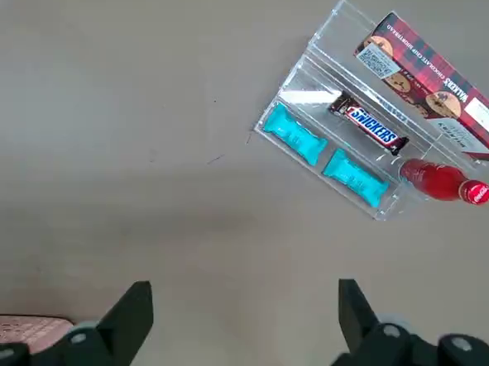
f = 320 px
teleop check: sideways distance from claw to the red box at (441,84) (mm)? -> It's 220 millimeters to the right.
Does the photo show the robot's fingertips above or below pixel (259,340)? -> The robot's fingertips appear above pixel (259,340) in the photo.
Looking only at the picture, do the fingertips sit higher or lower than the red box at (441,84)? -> The fingertips are lower in the picture.
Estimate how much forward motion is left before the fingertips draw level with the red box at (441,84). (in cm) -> Approximately 24.7 centimeters.
